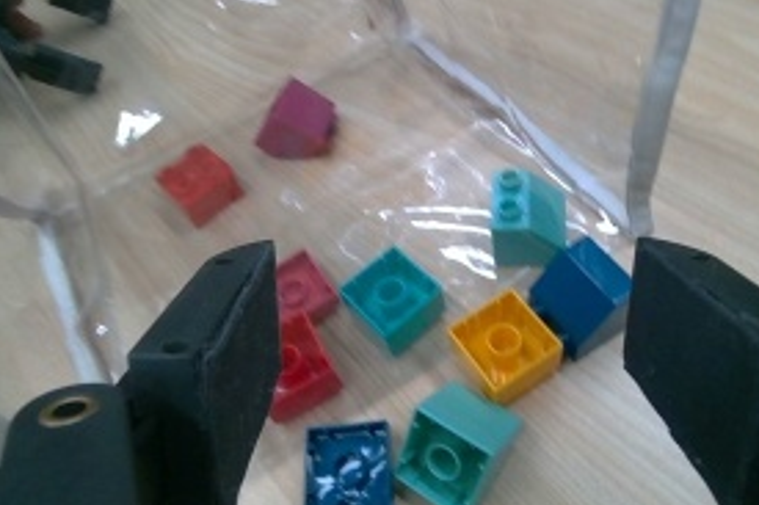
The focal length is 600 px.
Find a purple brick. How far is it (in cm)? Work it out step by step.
Position in the image: (296, 120)
Edges: (285, 159), (318, 92)
Span in pixels = sqrt((318 - 285)**2 + (159 - 92)**2) = 75 px
Physical span ~ 4.0 cm
Distance = focal length * physical span / span in pixels = 600 * 4.0 / 75 = 32.0 cm
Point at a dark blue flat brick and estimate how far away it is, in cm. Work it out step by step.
Position in the image: (349, 492)
Edges: (304, 493), (393, 493)
Span in pixels = 393 - 304 = 89 px
Physical span ~ 3.2 cm
Distance = focal length * physical span / span in pixels = 600 * 3.2 / 89 = 21.6 cm
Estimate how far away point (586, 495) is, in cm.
21.2
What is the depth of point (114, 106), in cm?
38.4
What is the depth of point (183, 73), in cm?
39.4
